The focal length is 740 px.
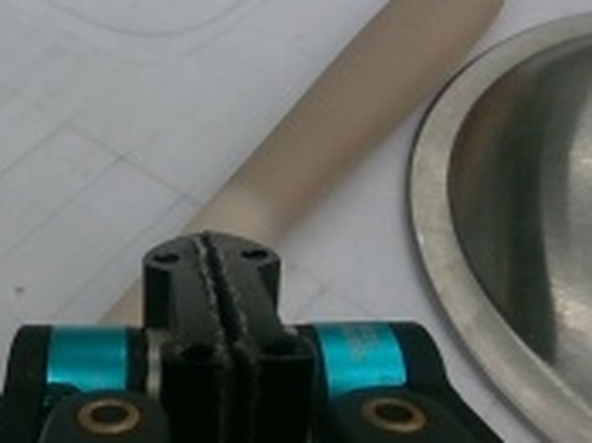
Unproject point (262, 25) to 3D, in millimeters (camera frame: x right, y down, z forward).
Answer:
(-10, -54, 211)

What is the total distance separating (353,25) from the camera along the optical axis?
8.39 inches

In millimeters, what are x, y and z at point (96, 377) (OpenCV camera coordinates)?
(-22, 17, 78)

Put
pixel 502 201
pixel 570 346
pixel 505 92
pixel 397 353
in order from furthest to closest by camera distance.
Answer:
1. pixel 505 92
2. pixel 502 201
3. pixel 570 346
4. pixel 397 353

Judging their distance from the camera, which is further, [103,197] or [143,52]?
[143,52]

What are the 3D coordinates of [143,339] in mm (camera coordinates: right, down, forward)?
(-17, 14, 82)

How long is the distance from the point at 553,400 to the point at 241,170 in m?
0.077

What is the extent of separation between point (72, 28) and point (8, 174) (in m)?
0.056

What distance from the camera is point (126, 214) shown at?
6.49 inches

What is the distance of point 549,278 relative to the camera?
0.159m

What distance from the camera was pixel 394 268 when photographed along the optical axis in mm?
162

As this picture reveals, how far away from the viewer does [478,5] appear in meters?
0.204

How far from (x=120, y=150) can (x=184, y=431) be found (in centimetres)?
11.4

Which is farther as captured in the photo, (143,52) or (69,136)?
(143,52)

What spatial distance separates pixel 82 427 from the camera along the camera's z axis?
6.3 centimetres

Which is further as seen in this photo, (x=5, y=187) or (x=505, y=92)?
(x=505, y=92)

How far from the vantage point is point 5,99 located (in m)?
0.185

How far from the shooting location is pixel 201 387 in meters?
0.074

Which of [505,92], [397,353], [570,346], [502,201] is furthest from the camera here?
[505,92]

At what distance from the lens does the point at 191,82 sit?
19.4 cm

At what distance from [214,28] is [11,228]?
0.084m

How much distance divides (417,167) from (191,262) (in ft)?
0.317

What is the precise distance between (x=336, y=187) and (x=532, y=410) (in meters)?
0.062
